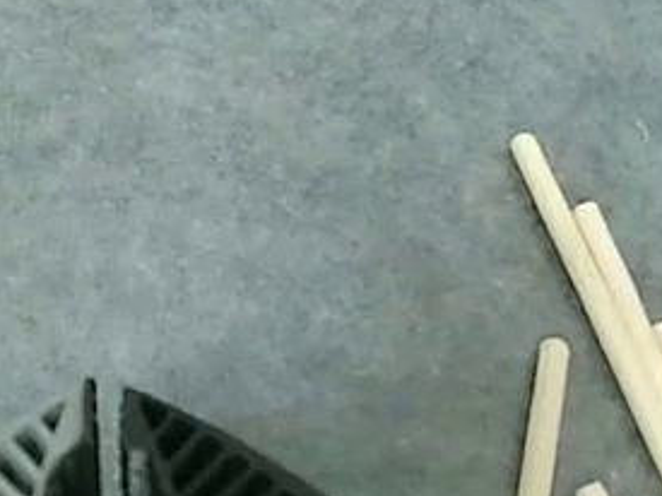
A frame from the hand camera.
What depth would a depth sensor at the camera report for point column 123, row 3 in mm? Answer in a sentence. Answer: Along the camera's viewing axis, point column 123, row 3 is 188 mm out.
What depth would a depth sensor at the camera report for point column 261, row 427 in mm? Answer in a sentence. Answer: The z-distance from the camera to point column 261, row 427 is 174 mm.
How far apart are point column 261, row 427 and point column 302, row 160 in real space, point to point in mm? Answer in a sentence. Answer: The distance separating point column 261, row 427 and point column 302, row 160 is roughly 47 mm.
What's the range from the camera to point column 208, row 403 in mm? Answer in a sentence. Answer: Seen from the camera, point column 208, row 403 lies at a depth of 172 mm.
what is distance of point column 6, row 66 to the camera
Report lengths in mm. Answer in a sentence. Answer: From the viewpoint of this photo, point column 6, row 66 is 177 mm away.
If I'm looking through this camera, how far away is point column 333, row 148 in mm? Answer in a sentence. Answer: The distance between the lens and point column 333, row 148 is 193 mm.
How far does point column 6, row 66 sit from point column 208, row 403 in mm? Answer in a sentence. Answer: The vector from point column 208, row 403 to point column 6, row 66 has a length of 65 mm.
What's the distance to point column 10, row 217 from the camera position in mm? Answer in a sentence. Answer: Point column 10, row 217 has a depth from the camera of 170 mm.
